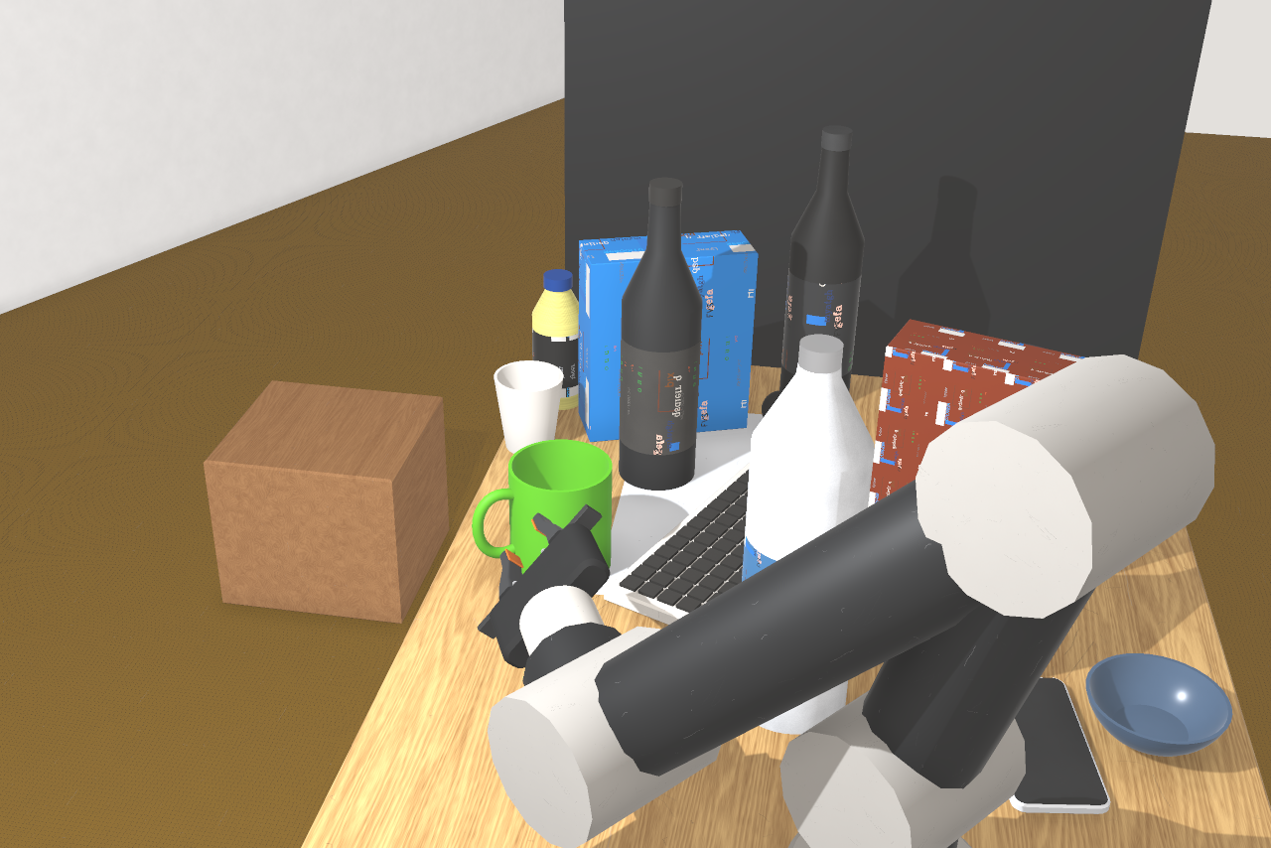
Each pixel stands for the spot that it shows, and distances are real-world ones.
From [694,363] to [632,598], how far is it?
25.1 centimetres

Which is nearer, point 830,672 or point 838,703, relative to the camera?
point 830,672

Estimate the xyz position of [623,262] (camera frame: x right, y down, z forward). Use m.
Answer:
(-0.012, -0.156, 1.428)

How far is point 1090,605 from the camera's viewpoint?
1.285 metres

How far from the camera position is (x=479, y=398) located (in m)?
3.555

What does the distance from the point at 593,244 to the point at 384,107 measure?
365.7 centimetres

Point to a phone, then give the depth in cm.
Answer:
[1057, 757], 110.0 cm

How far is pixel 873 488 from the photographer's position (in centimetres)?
133.5

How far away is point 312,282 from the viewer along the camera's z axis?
4.143 metres

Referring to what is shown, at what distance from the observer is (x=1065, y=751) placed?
3.629ft

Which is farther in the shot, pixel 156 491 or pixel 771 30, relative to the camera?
pixel 156 491

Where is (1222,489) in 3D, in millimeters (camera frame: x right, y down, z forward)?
(1298, 144, 3255)

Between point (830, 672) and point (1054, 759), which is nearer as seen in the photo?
point (830, 672)

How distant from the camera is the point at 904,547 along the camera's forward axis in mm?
768

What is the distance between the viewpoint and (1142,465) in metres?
0.708

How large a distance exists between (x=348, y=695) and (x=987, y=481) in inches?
79.91

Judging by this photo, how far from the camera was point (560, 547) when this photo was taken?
3.578 feet

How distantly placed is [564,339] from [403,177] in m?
3.532
